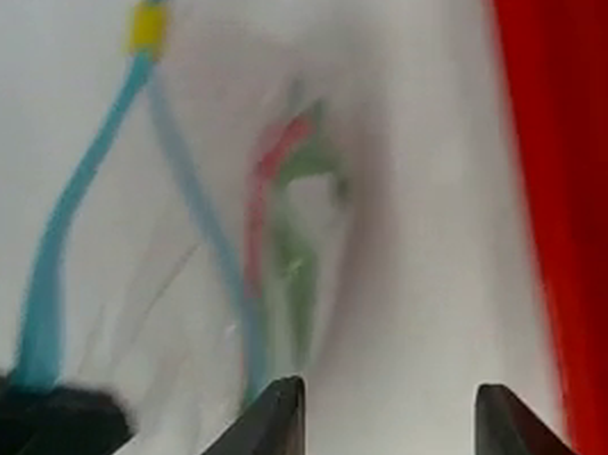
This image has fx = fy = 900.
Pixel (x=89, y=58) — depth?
roughly 18.2 inches
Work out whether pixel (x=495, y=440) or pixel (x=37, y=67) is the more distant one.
pixel (x=37, y=67)
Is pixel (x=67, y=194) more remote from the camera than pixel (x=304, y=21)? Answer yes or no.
yes
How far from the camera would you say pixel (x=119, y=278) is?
roughly 18.0 inches
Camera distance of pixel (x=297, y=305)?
roughly 16.1 inches
